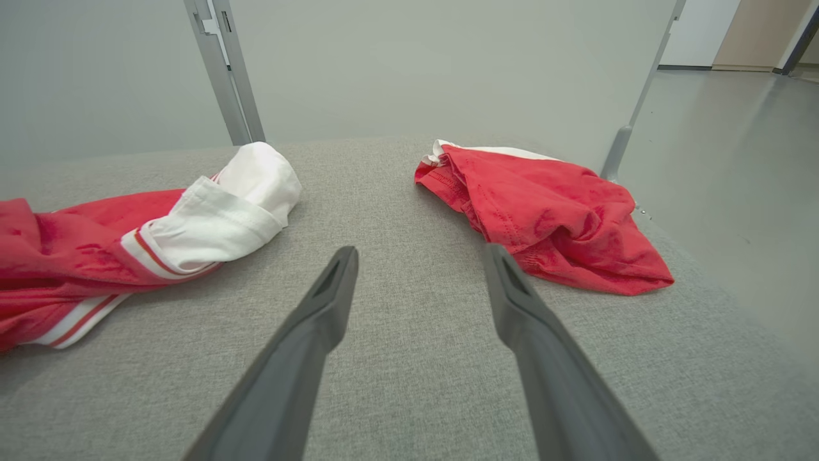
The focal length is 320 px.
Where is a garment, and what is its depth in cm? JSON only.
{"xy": [541, 207], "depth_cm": 20.2}
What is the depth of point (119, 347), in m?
0.178
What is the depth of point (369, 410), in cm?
16.2
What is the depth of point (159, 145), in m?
0.690
